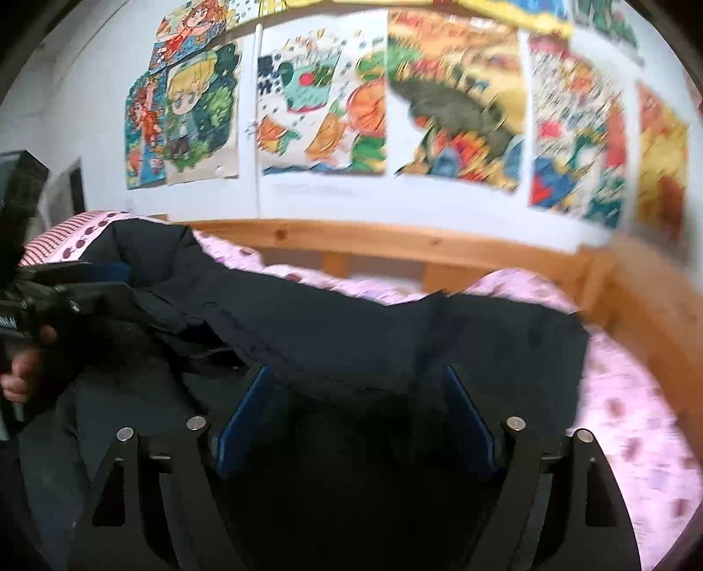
Operator: Tell me how far into the scene the coat at (x=396, y=325) sits, measured from the camera.
Robot: roughly 0.172 m
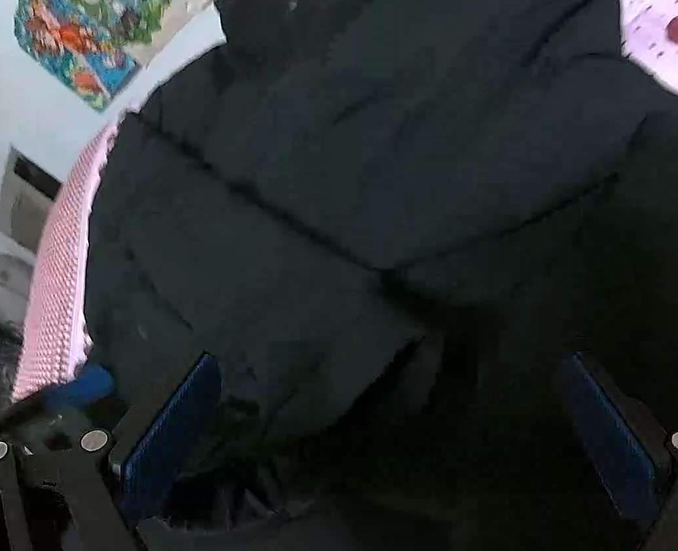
Operator: Tell me how far into the scene the puffy black jacket at (x=384, y=136) sits, measured from the camera.
Robot: roughly 0.187 m
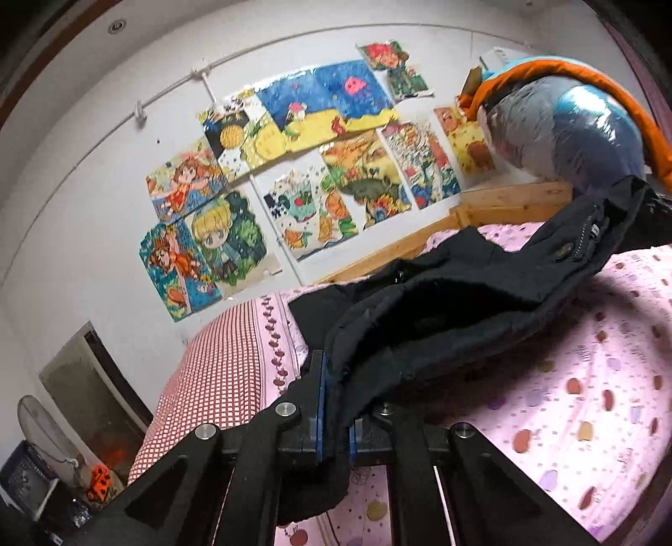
Operator: Tell me how far into the scene pixel (x=320, y=407) sits, measured from the camera.
Robot: roughly 0.075 m
